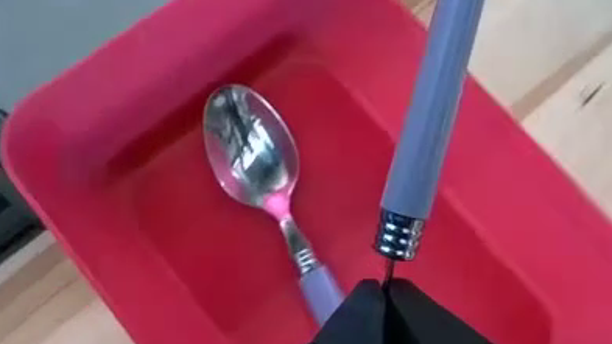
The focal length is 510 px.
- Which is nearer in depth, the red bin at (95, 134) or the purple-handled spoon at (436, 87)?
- The purple-handled spoon
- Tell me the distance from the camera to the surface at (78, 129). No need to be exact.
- Around 17 cm
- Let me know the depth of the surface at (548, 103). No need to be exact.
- Around 22 cm
